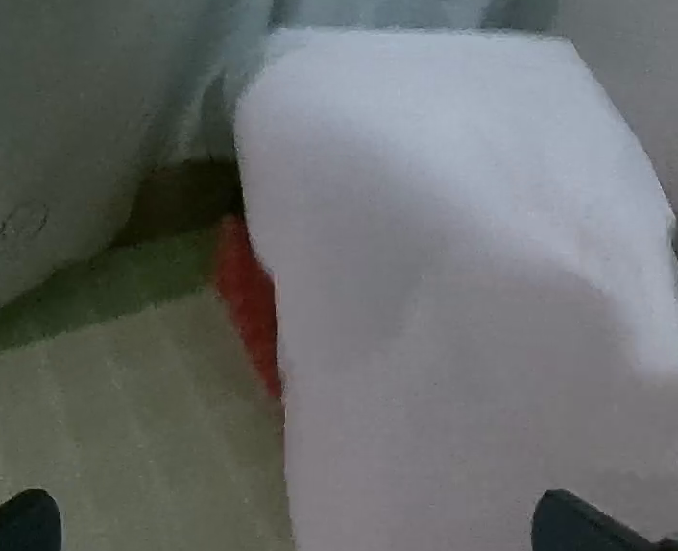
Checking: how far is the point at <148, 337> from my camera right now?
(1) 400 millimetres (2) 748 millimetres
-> 1
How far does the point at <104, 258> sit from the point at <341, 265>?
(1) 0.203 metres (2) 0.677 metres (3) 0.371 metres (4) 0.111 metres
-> 1
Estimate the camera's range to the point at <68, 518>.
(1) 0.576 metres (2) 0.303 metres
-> 2
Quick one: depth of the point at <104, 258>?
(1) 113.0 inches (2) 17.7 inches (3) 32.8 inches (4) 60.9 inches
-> 2
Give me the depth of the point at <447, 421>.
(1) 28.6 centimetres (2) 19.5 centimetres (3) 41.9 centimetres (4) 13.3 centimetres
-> 1
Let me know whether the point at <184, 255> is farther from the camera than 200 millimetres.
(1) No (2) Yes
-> 2
